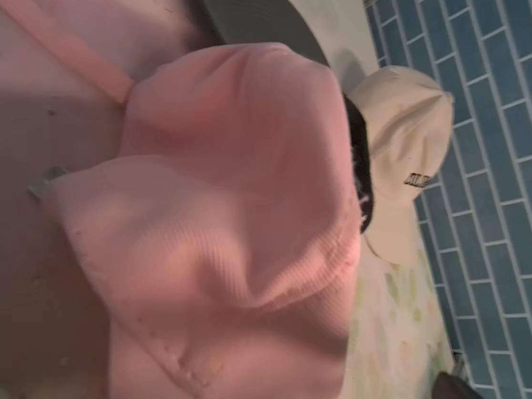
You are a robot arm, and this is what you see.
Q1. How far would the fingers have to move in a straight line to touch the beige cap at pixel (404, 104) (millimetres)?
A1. 377 millimetres

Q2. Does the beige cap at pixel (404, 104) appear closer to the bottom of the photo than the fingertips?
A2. no

